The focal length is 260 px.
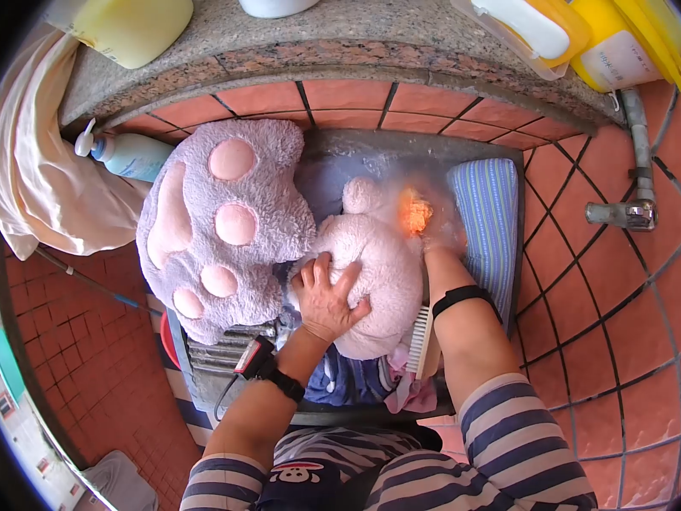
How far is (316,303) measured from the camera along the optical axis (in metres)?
0.393

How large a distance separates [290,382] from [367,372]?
6.36 inches

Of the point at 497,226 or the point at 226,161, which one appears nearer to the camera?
the point at 226,161

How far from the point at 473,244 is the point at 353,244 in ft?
0.661

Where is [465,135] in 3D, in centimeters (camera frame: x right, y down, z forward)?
(21.1, -20.8, 37.7)

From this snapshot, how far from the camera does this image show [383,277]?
1.217ft

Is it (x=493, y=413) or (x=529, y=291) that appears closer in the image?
(x=493, y=413)

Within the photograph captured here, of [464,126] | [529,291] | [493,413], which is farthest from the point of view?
[529,291]

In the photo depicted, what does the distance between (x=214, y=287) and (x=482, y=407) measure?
366 mm

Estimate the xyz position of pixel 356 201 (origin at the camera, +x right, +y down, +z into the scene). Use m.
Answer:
(0.023, -0.079, 0.378)

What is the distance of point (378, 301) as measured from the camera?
0.390 m

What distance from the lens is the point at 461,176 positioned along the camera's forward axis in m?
0.380

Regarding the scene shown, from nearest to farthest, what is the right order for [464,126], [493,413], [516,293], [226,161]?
[493,413], [226,161], [464,126], [516,293]

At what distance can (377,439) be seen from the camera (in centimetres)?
36.7

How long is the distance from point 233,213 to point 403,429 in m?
0.592

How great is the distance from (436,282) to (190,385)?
21.55 inches

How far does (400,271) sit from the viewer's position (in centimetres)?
37.6

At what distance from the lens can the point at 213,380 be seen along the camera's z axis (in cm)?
44.1

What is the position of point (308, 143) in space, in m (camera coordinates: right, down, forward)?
(-0.053, -0.178, 0.388)

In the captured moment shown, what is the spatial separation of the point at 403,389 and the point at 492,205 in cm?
37.4

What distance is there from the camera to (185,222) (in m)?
0.299

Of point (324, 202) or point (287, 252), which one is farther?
point (324, 202)

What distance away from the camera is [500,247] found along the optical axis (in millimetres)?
361
